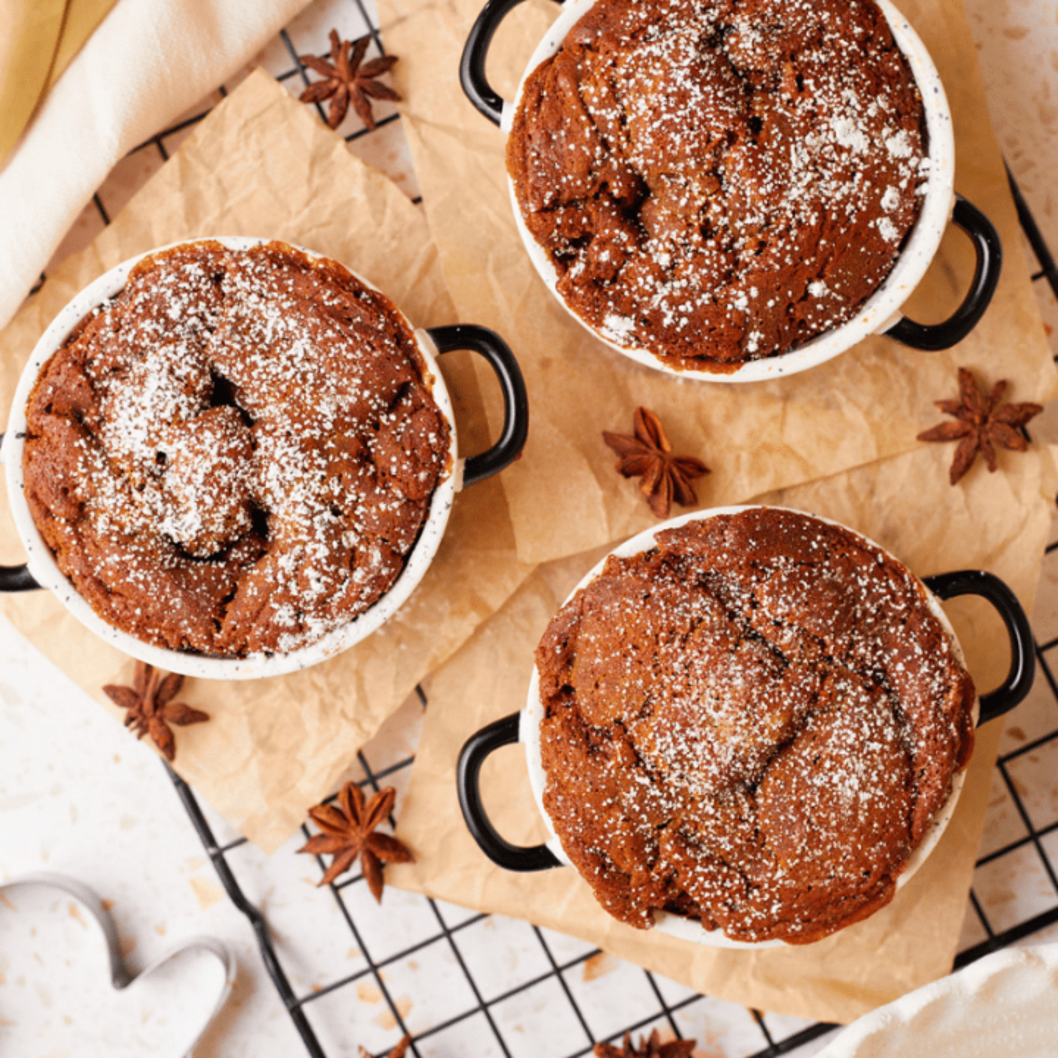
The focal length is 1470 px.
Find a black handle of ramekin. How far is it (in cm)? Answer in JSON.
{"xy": [507, 387], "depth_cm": 32.8}
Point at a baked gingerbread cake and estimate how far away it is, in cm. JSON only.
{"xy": [751, 726], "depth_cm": 31.4}
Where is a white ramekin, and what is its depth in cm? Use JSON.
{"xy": [541, 779], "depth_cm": 32.6}
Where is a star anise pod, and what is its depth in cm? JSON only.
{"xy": [980, 425], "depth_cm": 35.5}
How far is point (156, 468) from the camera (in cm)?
32.2
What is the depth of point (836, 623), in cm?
31.5
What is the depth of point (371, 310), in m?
0.33
